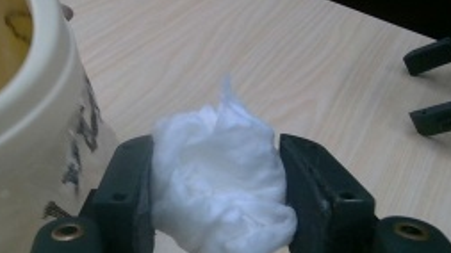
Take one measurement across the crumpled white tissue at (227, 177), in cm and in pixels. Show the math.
True size ≈ 3.8 cm
Edges: (170, 235), (273, 132)
Apparent size = √((273 − 170)² + (235 − 132)²) = 146 px
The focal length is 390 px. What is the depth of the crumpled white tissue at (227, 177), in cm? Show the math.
Distance = focal length × true size / apparent size = 390 × 3.8 / 146 = 10.2 cm
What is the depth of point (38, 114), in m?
0.12
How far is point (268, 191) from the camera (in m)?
0.09
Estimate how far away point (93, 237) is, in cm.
6.7
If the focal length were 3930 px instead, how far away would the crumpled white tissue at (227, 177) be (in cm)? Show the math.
Distance = focal length × true size / apparent size = 3930 × 3.8 / 146 = 102.3 cm
